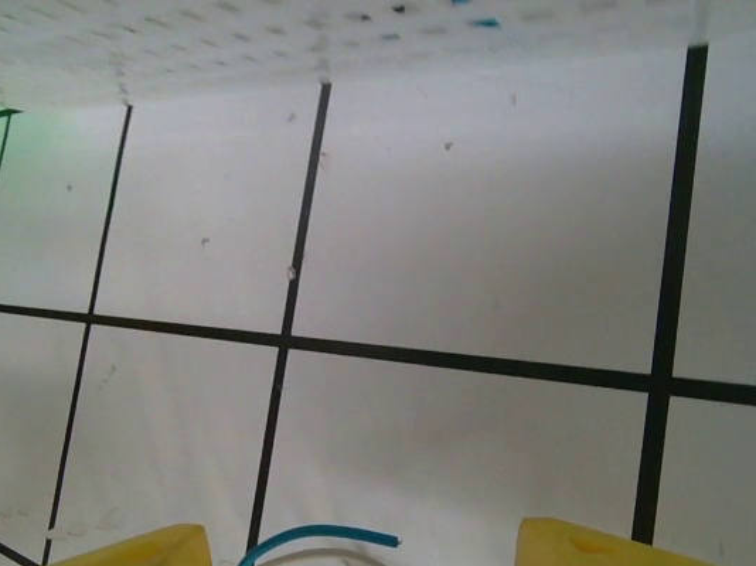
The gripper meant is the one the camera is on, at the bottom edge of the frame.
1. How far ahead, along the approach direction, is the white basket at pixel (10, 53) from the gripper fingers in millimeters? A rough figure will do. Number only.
102
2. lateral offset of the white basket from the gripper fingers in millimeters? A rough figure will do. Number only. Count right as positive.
-94
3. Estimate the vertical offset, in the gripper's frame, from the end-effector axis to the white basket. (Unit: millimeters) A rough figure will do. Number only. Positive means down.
-76
